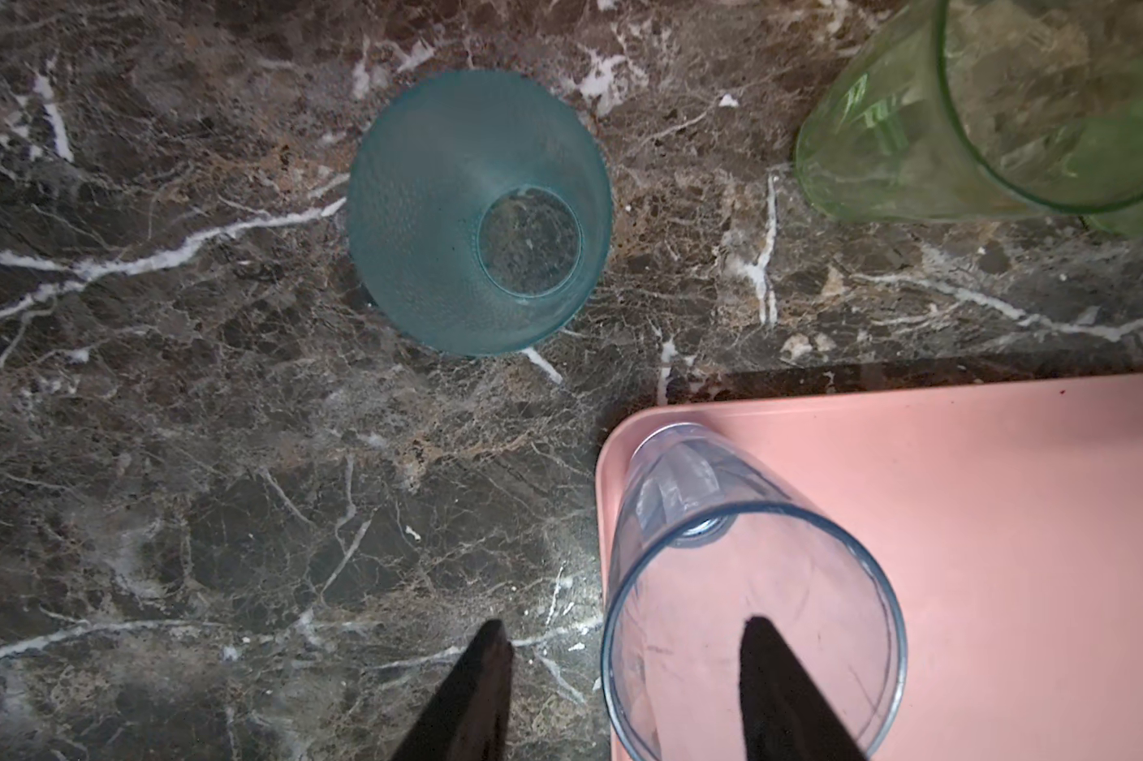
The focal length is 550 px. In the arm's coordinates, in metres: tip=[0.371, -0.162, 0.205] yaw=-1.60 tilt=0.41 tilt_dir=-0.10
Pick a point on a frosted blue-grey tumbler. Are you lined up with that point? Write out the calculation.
Frosted blue-grey tumbler: pixel (487, 235)
Going straight down, the gripper lands at: (601, 419)
Error right in the picture ≈ -0.058 m
Error up in the picture ≈ 0.088 m
Picture right, in the arm's axes = (cos(yaw), sin(yaw)) = (cos(-1.60), sin(-1.60)) = (-0.029, -1.000)
Picture up, in the arm's axes = (-sin(yaw), cos(yaw)) = (1.000, -0.029)
Move = error right × picture right + error up × picture up = -0.058 × (-0.029, -1.000) + 0.088 × (1.000, -0.029) = (0.090, 0.055) m
Target = tip + move = (0.371, -0.162) + (0.090, 0.055) = (0.461, -0.107) m
Distance to move = √(0.090² + 0.055²) = 0.105 m
Lined up (within 0.02 m)? 0.105 ≥ 0.02, so no
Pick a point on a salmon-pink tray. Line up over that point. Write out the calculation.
Salmon-pink tray: pixel (1067, 516)
Going straight down, the gripper lands at: (601, 419)
Error right in the picture ≈ 0.253 m
Error up in the picture ≈ -0.051 m
Picture right, in the arm's axes = (cos(yaw), sin(yaw)) = (cos(-1.60), sin(-1.60)) = (-0.029, -1.000)
Picture up, in the arm's axes = (-sin(yaw), cos(yaw)) = (1.000, -0.029)
Move = error right × picture right + error up × picture up = 0.253 × (-0.029, -1.000) + (-0.051) × (1.000, -0.029) = (-0.058, -0.252) m
Target = tip + move = (0.371, -0.162) + (-0.058, -0.252) = (0.313, -0.414) m
Distance to move = √((-0.058)² + (-0.252)²) = 0.259 m
Lined up before moving (within 0.02 m)? 0.259 ≥ 0.02, so no
